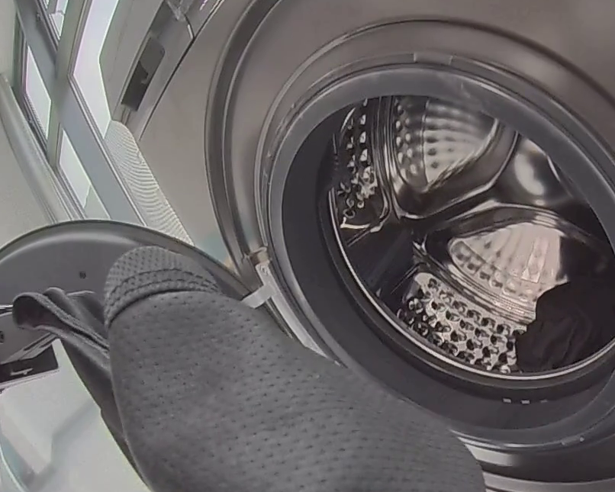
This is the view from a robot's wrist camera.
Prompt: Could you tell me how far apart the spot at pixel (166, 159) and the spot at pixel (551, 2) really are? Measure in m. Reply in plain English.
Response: Straight-line distance, the spot at pixel (166, 159) to the spot at pixel (551, 2): 0.388 metres.

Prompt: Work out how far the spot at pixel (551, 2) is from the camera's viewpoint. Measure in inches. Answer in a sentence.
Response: The camera sees the spot at pixel (551, 2) at a depth of 5.5 inches.

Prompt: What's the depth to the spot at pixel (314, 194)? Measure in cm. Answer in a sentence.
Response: The spot at pixel (314, 194) lies at roughly 37.5 centimetres from the camera.

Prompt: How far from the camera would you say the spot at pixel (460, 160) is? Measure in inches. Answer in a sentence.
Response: Seen from the camera, the spot at pixel (460, 160) lies at a depth of 20.2 inches.

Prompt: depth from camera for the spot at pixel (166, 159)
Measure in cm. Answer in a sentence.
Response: The distance between the lens and the spot at pixel (166, 159) is 43.9 centimetres.

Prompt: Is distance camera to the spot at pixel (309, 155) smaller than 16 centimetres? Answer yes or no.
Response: no

